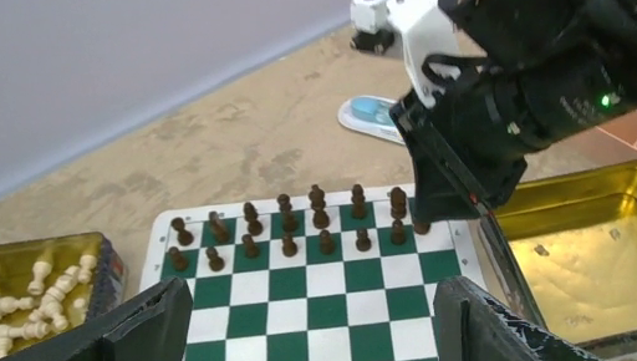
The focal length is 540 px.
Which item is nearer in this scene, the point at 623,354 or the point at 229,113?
the point at 623,354

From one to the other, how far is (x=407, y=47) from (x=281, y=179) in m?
0.314

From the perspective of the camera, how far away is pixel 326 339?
0.471 metres

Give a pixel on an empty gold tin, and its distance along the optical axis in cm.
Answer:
(609, 255), 49.1 cm

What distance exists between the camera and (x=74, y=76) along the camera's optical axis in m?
0.674

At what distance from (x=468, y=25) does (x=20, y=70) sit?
55.7 centimetres

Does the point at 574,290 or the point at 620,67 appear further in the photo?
the point at 574,290

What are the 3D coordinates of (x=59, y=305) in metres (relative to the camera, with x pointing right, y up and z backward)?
(-0.247, -0.119, -0.517)

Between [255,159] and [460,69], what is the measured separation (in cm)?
34.2

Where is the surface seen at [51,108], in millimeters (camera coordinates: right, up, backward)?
(-328, 88, -679)

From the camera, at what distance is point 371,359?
0.453 meters

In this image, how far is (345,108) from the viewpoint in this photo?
2.258 ft

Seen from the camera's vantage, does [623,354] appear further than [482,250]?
No

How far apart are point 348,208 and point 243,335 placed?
175mm

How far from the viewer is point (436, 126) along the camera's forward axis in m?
0.336

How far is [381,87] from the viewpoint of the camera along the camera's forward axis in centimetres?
71.8

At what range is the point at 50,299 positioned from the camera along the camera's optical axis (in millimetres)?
518

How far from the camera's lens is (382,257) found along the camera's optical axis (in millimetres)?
525
